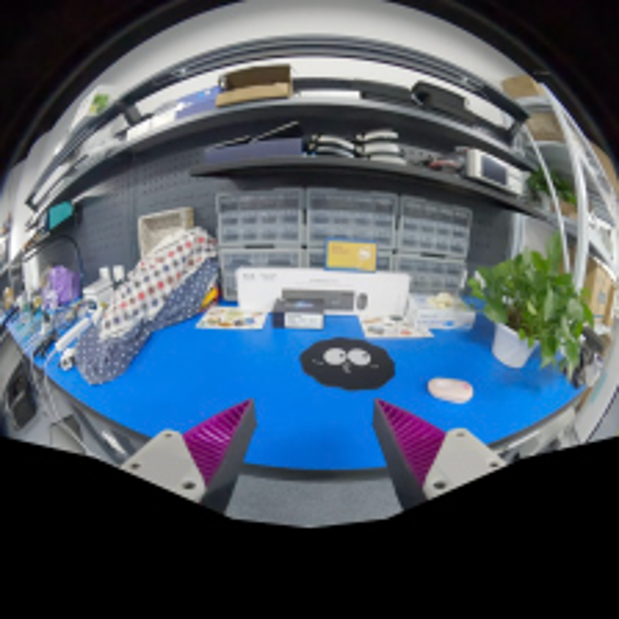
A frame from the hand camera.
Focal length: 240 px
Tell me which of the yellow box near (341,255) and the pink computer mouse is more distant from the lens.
The yellow box.
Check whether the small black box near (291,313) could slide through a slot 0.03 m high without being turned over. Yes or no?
No.
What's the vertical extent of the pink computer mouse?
0.029 m.
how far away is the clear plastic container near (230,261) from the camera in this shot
0.778 m.
